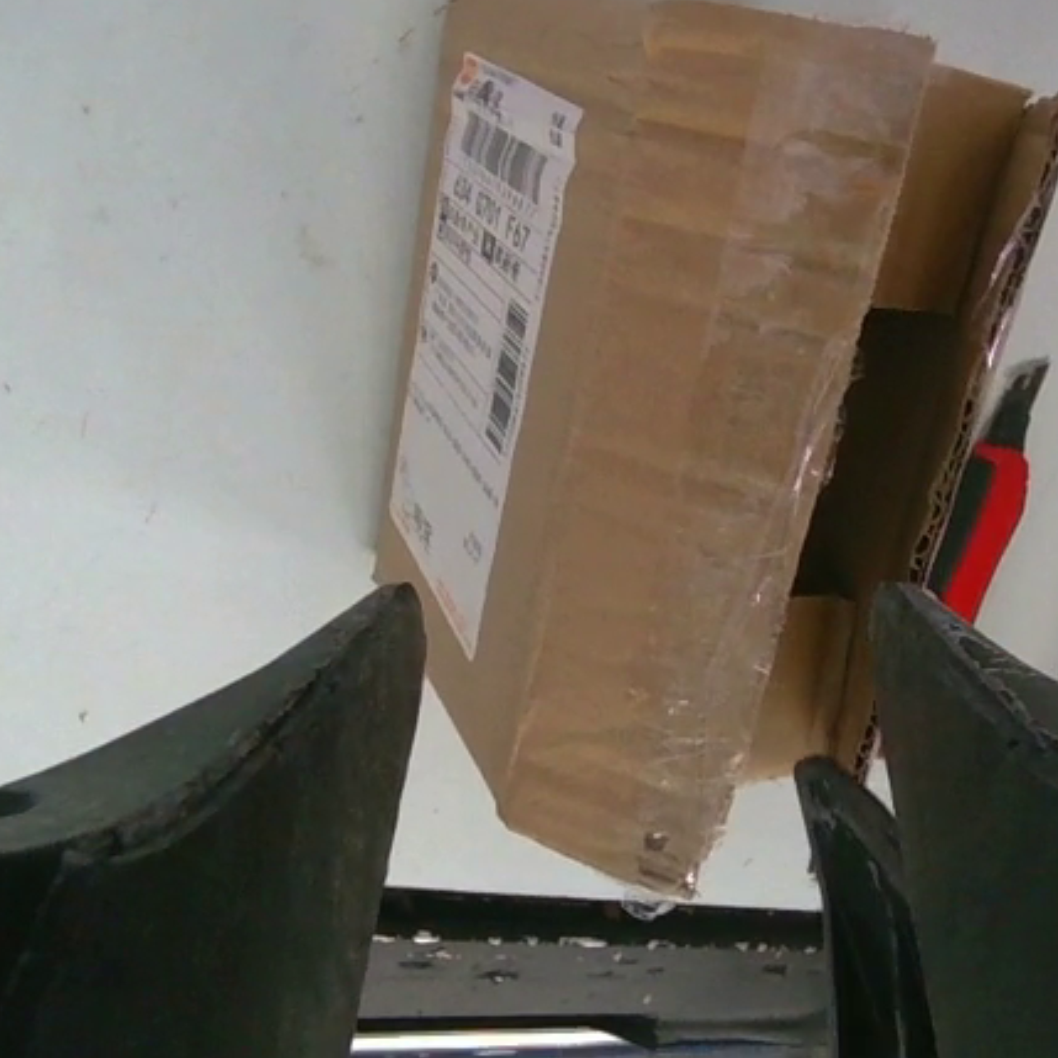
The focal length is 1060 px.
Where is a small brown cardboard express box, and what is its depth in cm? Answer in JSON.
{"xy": [738, 196], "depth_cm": 18.2}
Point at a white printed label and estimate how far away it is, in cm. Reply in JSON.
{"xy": [514, 122], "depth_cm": 22.4}
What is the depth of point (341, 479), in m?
0.317
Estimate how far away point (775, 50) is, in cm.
17.4
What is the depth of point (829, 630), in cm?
27.5
